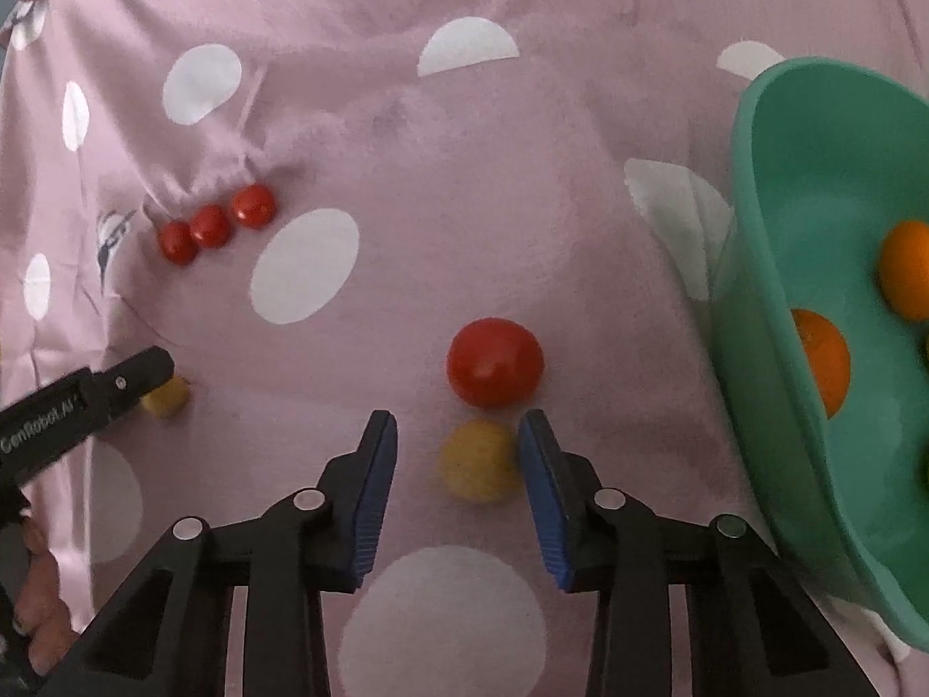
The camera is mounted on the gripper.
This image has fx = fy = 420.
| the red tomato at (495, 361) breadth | 0.031 m |
